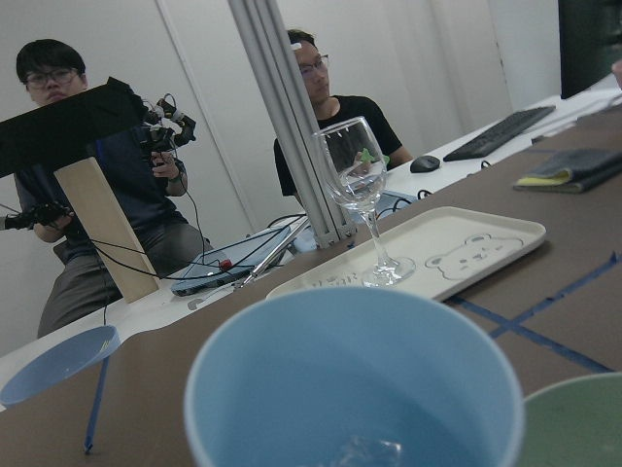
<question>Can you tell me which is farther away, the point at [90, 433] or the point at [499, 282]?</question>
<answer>The point at [90, 433].</answer>
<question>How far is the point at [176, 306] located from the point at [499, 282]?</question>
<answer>0.815 m.</answer>
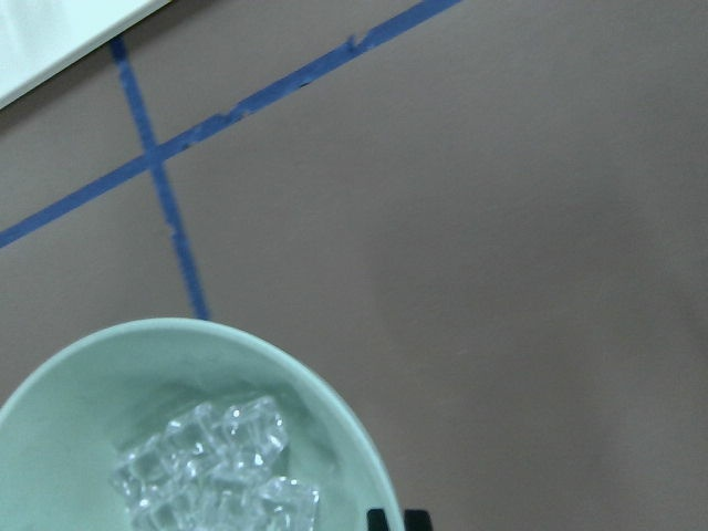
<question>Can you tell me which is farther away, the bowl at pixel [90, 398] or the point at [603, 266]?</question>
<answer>The point at [603, 266].</answer>
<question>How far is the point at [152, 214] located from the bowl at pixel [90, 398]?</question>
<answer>0.128 m.</answer>
